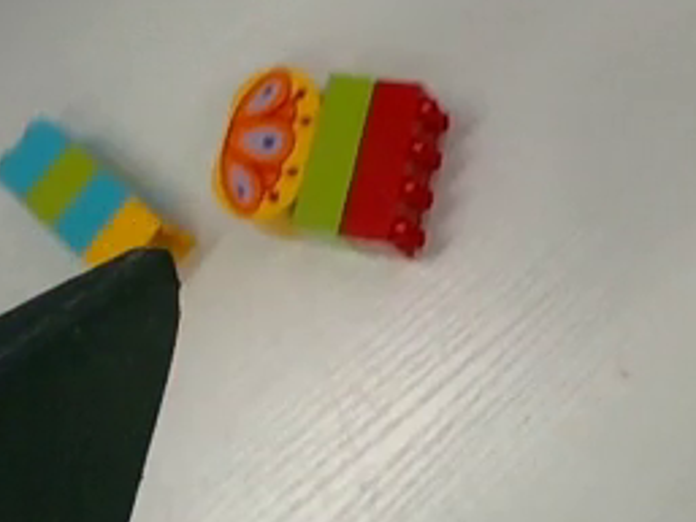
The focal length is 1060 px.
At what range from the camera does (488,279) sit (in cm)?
40.5

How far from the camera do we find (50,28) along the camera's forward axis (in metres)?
0.50

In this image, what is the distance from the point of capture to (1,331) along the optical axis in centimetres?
11.6

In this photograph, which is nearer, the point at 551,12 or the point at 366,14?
the point at 551,12

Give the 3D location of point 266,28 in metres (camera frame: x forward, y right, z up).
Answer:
(0.461, -0.035, 0.101)

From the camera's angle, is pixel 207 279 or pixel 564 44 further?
pixel 207 279

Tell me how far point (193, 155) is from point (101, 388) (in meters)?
0.34

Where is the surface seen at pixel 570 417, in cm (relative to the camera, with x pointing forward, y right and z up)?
(38.4, 8.1, -5.7)

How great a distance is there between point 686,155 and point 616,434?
0.11 m

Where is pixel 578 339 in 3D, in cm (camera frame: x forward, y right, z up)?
(38.9, 8.5, -2.9)

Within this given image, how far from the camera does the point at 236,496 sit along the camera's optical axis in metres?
0.42

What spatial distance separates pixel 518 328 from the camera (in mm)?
397

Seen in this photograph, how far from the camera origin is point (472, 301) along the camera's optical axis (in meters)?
0.41

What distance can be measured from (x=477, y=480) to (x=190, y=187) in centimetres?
17.1

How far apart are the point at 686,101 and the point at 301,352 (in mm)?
178

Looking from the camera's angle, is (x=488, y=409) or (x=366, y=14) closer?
(x=488, y=409)

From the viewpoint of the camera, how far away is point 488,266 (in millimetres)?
406

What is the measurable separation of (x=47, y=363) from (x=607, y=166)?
316 mm

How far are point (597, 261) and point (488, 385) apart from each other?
0.202 feet

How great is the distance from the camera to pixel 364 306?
41.9 cm

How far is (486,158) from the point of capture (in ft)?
1.36
